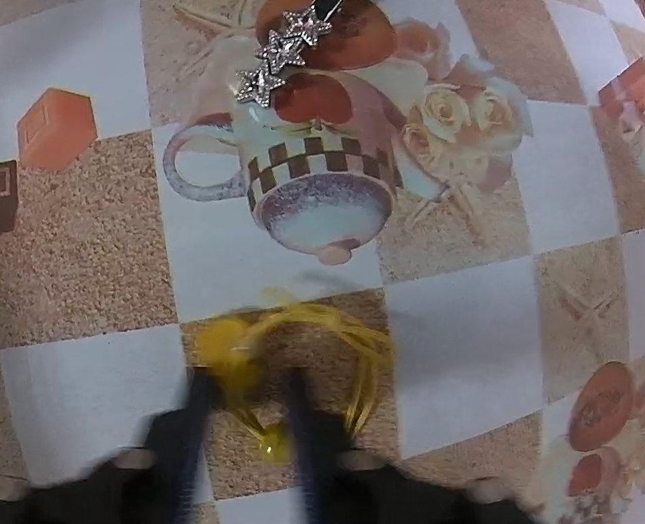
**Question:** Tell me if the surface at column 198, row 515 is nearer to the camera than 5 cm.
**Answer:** No.

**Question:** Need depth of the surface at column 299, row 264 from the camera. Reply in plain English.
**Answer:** The photo places the surface at column 299, row 264 at a depth of 13.0 cm.

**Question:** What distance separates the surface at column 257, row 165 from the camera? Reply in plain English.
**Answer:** The surface at column 257, row 165 appears at a camera distance of 12.9 cm.

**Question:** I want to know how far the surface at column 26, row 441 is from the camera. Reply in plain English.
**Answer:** From where the picture was taken, the surface at column 26, row 441 is about 10.6 cm away.

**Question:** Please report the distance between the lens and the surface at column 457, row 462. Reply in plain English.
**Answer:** The surface at column 457, row 462 is at a depth of 14.0 cm.

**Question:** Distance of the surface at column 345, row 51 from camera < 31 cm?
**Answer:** Yes.

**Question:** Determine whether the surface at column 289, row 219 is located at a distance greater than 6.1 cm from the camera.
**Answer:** Yes.

